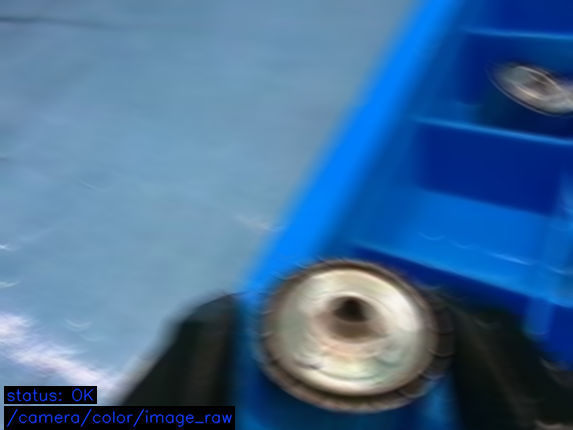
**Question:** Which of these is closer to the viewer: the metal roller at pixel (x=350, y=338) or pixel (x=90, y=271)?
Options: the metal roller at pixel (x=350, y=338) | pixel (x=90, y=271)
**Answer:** the metal roller at pixel (x=350, y=338)

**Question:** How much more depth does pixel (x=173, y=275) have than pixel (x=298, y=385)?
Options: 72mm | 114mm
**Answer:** 114mm

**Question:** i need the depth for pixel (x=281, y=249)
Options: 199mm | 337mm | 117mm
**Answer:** 117mm

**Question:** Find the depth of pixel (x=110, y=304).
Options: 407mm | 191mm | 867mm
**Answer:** 191mm

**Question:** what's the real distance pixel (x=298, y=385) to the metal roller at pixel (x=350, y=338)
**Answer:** 14mm.

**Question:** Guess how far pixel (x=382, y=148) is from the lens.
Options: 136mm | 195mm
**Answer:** 136mm

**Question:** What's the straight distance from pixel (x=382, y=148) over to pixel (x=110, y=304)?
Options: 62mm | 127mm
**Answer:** 127mm

